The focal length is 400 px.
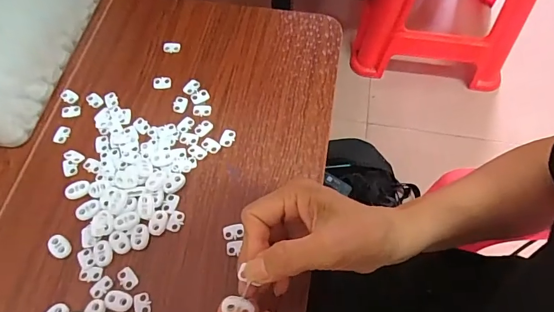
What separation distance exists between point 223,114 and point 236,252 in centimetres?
14.6

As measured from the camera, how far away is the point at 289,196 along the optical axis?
11.31 inches

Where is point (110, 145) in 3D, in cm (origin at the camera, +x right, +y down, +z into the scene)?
(-16.6, -1.1, 40.3)

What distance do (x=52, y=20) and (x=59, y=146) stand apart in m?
0.16

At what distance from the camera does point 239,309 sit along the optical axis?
272mm

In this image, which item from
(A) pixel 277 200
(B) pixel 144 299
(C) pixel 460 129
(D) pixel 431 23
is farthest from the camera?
(D) pixel 431 23

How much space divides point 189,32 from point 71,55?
133 mm

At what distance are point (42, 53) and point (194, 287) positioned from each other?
0.31 meters

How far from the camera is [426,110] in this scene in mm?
1038

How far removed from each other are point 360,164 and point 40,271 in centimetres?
68.5

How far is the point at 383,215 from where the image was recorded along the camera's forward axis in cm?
28.9

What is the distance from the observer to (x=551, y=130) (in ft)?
6.82

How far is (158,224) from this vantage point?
1.190ft

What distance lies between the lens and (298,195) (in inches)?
11.28

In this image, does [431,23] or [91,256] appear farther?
[431,23]

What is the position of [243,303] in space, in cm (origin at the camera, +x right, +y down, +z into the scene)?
(-2.3, 10.0, 27.5)

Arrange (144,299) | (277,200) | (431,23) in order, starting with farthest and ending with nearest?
(431,23)
(144,299)
(277,200)

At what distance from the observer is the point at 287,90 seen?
1.432 feet

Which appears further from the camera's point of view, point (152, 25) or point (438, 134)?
point (438, 134)

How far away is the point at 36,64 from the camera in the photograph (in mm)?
436

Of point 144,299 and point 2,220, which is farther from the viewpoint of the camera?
point 2,220

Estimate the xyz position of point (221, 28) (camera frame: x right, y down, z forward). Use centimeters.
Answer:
(-6.5, -14.9, 47.6)

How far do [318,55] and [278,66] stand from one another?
0.162 ft
